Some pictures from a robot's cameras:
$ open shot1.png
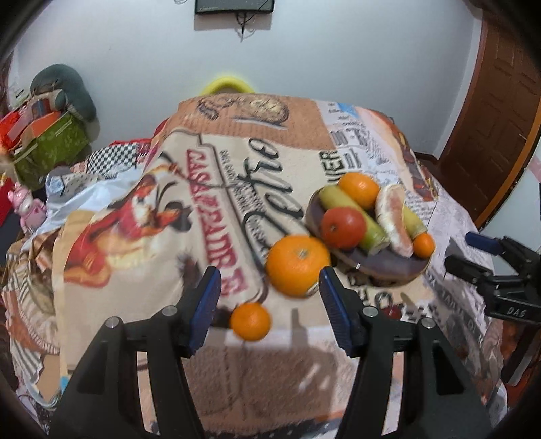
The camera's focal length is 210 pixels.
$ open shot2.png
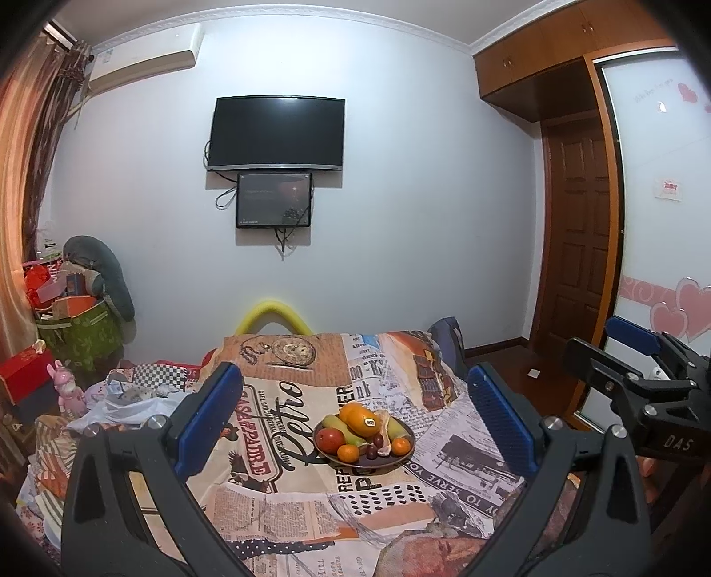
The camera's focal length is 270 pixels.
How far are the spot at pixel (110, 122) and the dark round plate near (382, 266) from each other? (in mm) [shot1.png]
1547 millimeters
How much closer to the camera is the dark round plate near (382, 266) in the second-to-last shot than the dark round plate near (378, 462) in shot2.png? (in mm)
185 millimeters
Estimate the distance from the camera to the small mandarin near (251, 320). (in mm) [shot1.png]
162 millimeters
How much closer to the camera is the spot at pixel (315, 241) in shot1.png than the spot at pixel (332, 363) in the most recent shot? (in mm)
550 millimeters
